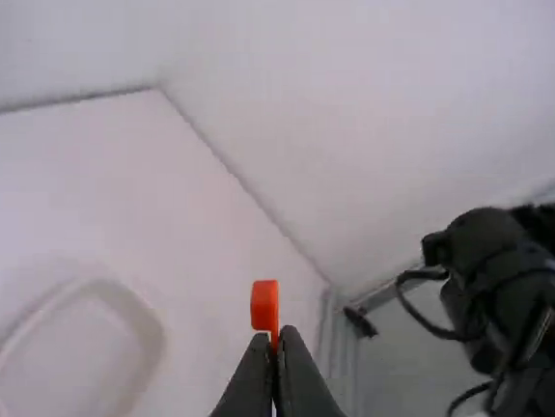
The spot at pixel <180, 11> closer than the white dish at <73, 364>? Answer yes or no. No.
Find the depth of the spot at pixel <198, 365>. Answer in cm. 53.1 centimeters.
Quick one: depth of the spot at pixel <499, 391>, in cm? 21.0 centimeters.
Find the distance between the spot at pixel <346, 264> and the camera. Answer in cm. 100.4 centimeters.
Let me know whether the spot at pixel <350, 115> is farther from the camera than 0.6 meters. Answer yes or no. Yes.
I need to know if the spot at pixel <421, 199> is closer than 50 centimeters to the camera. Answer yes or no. No.
